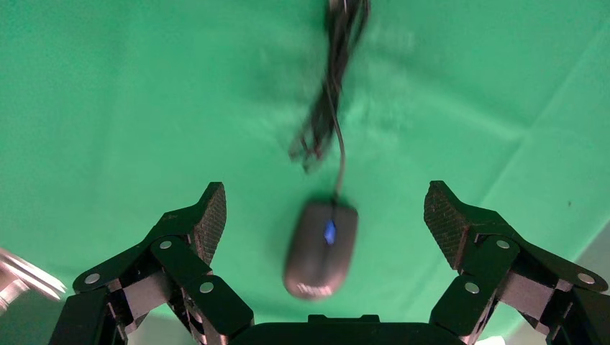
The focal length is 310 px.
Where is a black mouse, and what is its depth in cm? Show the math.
Location: (324, 233)
Edges: (291, 244), (350, 258)
Apparent size = √((350 − 291)² + (258 − 244)²) = 61 px
Physical size ≈ 6.0 cm
Distance = focal length × physical size ÷ apparent size = 310 × 6.0 ÷ 61 = 30.5 cm
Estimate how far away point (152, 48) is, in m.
0.227
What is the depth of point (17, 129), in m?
0.239
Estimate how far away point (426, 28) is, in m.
0.244
